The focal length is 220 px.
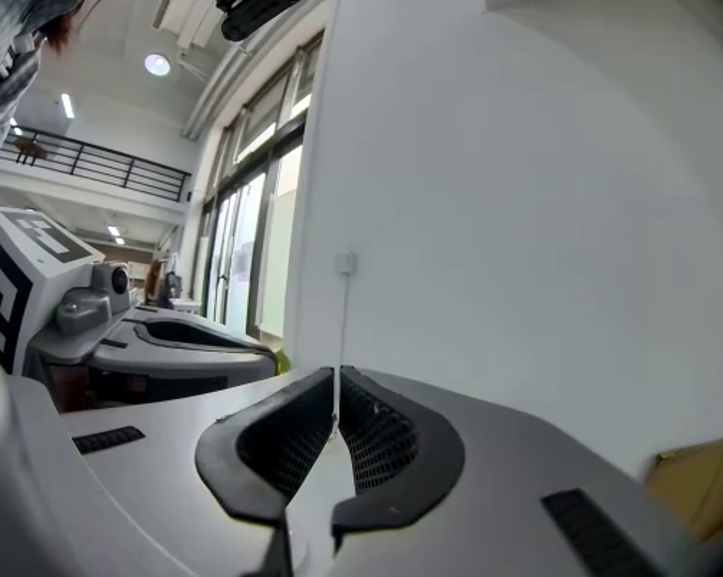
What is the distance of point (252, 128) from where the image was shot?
2.699 metres

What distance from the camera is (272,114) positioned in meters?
2.270

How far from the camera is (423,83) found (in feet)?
2.125

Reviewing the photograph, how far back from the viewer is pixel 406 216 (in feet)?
2.330

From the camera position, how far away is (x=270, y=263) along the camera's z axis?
70.54 inches

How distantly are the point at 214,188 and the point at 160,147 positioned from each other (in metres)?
2.268

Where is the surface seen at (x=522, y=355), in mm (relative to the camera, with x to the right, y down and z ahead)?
(416, 179, 499)

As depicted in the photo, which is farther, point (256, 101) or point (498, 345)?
point (256, 101)

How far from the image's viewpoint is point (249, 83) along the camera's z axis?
2.492m

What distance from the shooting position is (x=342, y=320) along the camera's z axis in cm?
84.5

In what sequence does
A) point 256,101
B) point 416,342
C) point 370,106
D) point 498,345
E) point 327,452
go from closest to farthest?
point 327,452
point 498,345
point 416,342
point 370,106
point 256,101

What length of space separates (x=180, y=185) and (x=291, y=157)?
4.024m

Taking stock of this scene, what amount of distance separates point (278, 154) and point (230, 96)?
9.317 feet

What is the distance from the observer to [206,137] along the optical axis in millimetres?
3382

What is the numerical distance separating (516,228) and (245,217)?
2560mm

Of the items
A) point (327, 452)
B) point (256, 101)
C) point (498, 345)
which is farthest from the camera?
point (256, 101)

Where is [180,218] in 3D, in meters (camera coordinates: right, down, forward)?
(-4.101, -1.513, 3.752)

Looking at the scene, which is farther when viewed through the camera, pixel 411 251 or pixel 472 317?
pixel 411 251

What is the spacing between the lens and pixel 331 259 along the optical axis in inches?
35.40

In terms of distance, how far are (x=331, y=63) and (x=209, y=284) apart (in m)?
3.160

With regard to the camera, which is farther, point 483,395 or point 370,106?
point 370,106

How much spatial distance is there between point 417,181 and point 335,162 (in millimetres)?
451

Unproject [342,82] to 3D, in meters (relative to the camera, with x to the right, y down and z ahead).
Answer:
(-0.073, -1.173, 0.917)
